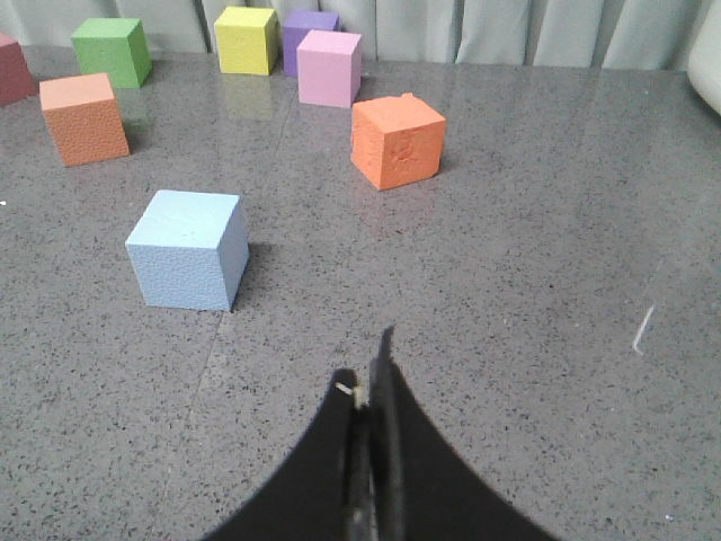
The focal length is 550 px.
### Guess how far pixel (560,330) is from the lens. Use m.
roughly 0.385 m

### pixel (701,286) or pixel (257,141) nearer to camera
pixel (701,286)

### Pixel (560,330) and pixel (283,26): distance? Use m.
roughly 0.466 m

